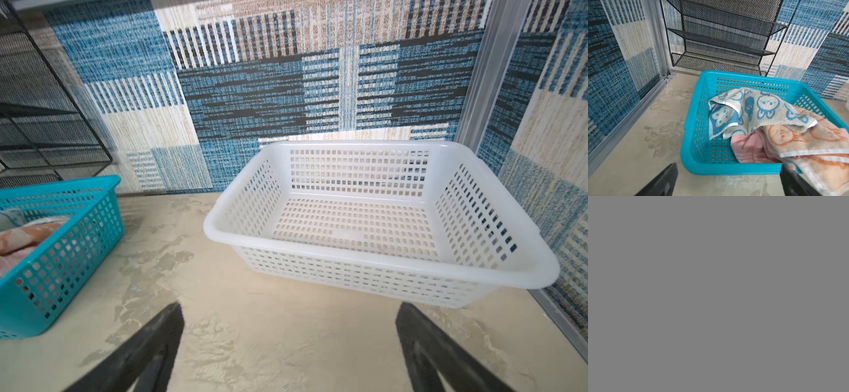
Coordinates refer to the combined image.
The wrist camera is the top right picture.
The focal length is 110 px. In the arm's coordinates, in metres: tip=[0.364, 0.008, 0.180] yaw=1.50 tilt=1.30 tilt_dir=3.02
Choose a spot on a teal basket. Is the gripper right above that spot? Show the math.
Teal basket: at (695, 118)
Going straight down, the gripper lands at: (713, 194)
Error right in the image ~ -0.048 m
Error up in the image ~ 0.086 m
Image right, in the arm's axes = (cos(yaw), sin(yaw)) = (cos(1.50), sin(1.50)) = (0.071, 0.997)
Image up, in the arm's axes = (-sin(yaw), cos(yaw)) = (-0.997, 0.071)
Move = error right * image right + error up * image up = -0.048 * (0.071, 0.997) + 0.086 * (-0.997, 0.071) = (-0.089, -0.042) m
Goal = tip + move = (0.364, 0.008) + (-0.089, -0.042) = (0.275, -0.034) m
Distance to move = sqrt((-0.089)**2 + (-0.042)**2) = 0.098 m
Lined up (within 0.02 m)? 0.098 >= 0.02, so no
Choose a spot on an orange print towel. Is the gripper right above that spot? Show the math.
Orange print towel: at (816, 144)
Going straight down, the gripper lands at: (713, 194)
Error right in the image ~ 0.149 m
Error up in the image ~ 0.042 m
Image right, in the arm's axes = (cos(yaw), sin(yaw)) = (cos(1.50), sin(1.50)) = (0.071, 0.997)
Image up, in the arm's axes = (-sin(yaw), cos(yaw)) = (-0.997, 0.071)
Move = error right * image right + error up * image up = 0.149 * (0.071, 0.997) + 0.042 * (-0.997, 0.071) = (-0.031, 0.152) m
Goal = tip + move = (0.364, 0.008) + (-0.031, 0.152) = (0.333, 0.160) m
Distance to move = sqrt((-0.031)**2 + 0.152**2) = 0.155 m
Lined up (within 0.02 m)? 0.155 >= 0.02, so no
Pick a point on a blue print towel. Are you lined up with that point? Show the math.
Blue print towel: at (756, 109)
Going straight down, the gripper lands at: (713, 194)
Error right in the image ~ 0.081 m
Error up in the image ~ 0.131 m
Image right, in the arm's axes = (cos(yaw), sin(yaw)) = (cos(1.50), sin(1.50)) = (0.071, 0.997)
Image up, in the arm's axes = (-sin(yaw), cos(yaw)) = (-0.997, 0.071)
Move = error right * image right + error up * image up = 0.081 * (0.071, 0.997) + 0.131 * (-0.997, 0.071) = (-0.125, 0.090) m
Goal = tip + move = (0.364, 0.008) + (-0.125, 0.090) = (0.239, 0.098) m
Distance to move = sqrt((-0.125)**2 + 0.090**2) = 0.154 m
Lined up (within 0.02 m)? 0.154 >= 0.02, so no
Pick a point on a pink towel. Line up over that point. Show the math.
Pink towel: at (747, 147)
Going straight down, the gripper lands at: (713, 194)
Error right in the image ~ 0.073 m
Error up in the image ~ 0.079 m
Image right, in the arm's axes = (cos(yaw), sin(yaw)) = (cos(1.50), sin(1.50)) = (0.071, 0.997)
Image up, in the arm's axes = (-sin(yaw), cos(yaw)) = (-0.997, 0.071)
Move = error right * image right + error up * image up = 0.073 * (0.071, 0.997) + 0.079 * (-0.997, 0.071) = (-0.074, 0.078) m
Goal = tip + move = (0.364, 0.008) + (-0.074, 0.078) = (0.290, 0.086) m
Distance to move = sqrt((-0.074)**2 + 0.078**2) = 0.108 m
Lined up before moving (within 0.02 m)? 0.108 >= 0.02, so no
